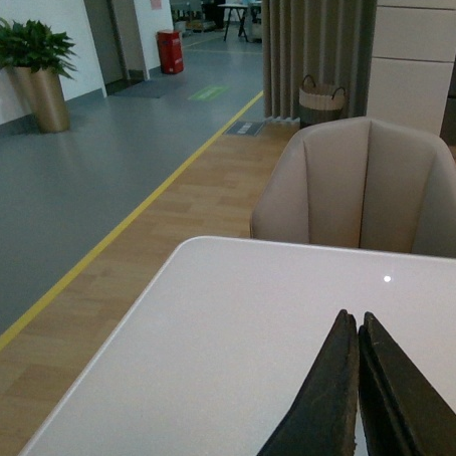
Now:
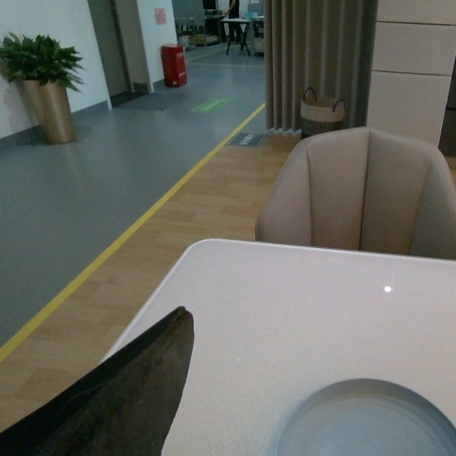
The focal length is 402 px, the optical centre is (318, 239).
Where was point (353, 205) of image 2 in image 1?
[352, 199]
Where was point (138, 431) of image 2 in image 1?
on the gripper
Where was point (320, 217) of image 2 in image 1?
[318, 212]
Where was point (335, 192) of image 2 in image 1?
[334, 185]
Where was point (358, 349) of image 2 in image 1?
hidden
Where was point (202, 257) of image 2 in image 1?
[193, 255]
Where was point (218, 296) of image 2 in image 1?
[210, 298]
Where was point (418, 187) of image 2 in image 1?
[421, 180]
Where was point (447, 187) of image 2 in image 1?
[452, 180]
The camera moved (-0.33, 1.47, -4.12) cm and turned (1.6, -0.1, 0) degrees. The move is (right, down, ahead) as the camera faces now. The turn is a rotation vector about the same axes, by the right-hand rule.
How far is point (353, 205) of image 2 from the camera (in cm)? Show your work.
In image 1: (352, 199)
Lens distortion: small
Without the rotation = (352, 199) rotated by (-1.6, 0.1, 0) degrees = (353, 210)
Disparity in y = 210 - 205 = 5 px, too small to triangulate
Depth ≈ 93.5 cm
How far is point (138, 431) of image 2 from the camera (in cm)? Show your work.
In image 1: it moves with the camera, so can't triangulate
Depth ≈ 7.6 cm
